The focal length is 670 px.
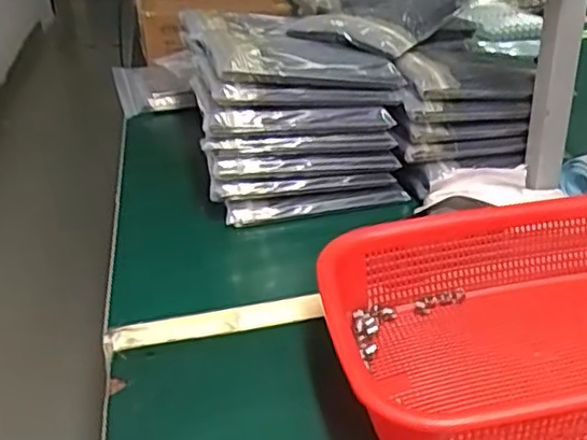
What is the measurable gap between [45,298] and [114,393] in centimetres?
193.5

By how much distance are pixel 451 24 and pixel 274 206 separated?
0.32 meters

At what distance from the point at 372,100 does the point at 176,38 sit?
26.54 inches

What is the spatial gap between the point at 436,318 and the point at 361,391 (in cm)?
17.9

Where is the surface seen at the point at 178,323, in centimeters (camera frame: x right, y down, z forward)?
(-8.5, 8.0, 54.2)

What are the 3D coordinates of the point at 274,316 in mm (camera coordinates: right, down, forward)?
(-12, 77, 544)

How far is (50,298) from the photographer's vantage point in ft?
7.55

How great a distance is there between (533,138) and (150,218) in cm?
42.7

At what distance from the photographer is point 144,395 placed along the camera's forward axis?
480 millimetres

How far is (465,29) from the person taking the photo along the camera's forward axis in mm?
804

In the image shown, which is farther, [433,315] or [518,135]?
[518,135]

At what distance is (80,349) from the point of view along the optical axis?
2224 mm

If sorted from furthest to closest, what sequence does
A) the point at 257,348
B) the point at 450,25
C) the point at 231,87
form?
the point at 450,25 > the point at 231,87 > the point at 257,348

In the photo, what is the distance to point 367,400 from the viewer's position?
0.35 meters

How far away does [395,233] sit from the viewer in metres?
0.51

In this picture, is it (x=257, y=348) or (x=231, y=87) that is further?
(x=231, y=87)

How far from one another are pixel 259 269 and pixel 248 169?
0.11m

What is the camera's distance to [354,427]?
0.42 metres

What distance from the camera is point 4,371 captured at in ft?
7.02

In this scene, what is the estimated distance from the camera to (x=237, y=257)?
0.71 meters

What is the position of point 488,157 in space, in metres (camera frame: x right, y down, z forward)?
(0.221, -0.070, 0.719)

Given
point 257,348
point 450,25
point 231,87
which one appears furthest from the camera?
point 450,25
